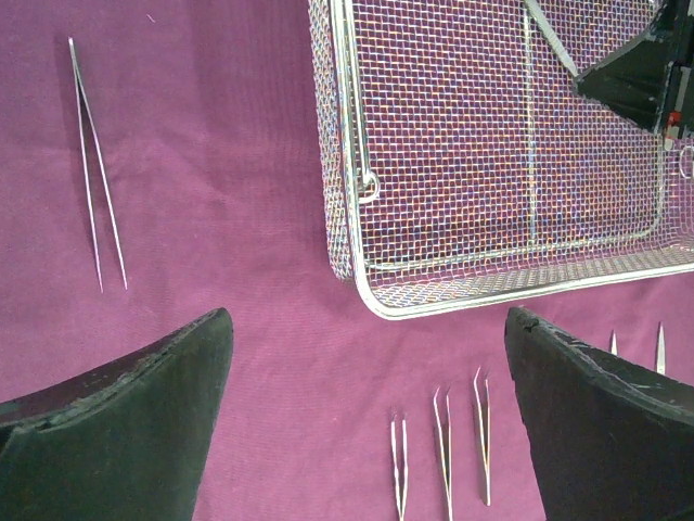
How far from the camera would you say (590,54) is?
1.207 ft

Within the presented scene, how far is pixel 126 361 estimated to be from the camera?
10.2cm

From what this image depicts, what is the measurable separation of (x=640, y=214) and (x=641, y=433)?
39.9 centimetres

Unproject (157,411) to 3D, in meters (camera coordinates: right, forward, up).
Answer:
(-0.040, 0.100, -0.032)

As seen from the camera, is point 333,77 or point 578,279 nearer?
point 333,77

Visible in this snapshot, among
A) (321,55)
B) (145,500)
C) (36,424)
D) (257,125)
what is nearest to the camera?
(36,424)

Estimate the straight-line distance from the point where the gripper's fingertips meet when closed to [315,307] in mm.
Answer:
162

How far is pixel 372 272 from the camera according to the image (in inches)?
12.49

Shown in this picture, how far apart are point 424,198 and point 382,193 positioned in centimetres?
3.2

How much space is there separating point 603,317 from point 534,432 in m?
0.329

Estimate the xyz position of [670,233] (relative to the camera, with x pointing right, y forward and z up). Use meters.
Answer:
(0.299, 0.411, 0.025)

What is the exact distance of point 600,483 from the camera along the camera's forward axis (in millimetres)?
85

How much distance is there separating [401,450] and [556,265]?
18.8 centimetres

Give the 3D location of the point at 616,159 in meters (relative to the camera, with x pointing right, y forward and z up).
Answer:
(0.232, 0.387, 0.087)

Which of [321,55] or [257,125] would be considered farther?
[257,125]

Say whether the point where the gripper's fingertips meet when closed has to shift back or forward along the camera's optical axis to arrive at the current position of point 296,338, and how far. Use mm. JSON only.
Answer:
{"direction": "forward", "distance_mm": 156}

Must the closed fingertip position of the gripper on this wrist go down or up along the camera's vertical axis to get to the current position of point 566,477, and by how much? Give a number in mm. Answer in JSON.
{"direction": "down", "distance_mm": 30}

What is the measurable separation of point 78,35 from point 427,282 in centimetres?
24.9

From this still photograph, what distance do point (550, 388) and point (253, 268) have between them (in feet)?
0.701

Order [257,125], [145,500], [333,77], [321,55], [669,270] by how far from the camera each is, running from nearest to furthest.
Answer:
[145,500] → [333,77] → [321,55] → [257,125] → [669,270]

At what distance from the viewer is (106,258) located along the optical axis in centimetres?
26.4

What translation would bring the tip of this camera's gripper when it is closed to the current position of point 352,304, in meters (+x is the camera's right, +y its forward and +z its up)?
(-0.003, 0.167, -0.011)

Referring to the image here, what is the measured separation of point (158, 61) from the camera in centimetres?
26.4

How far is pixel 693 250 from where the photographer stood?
15.12 inches

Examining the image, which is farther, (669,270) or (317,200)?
(669,270)

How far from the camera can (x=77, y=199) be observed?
0.257 meters

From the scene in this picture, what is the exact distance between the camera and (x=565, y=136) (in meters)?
0.367
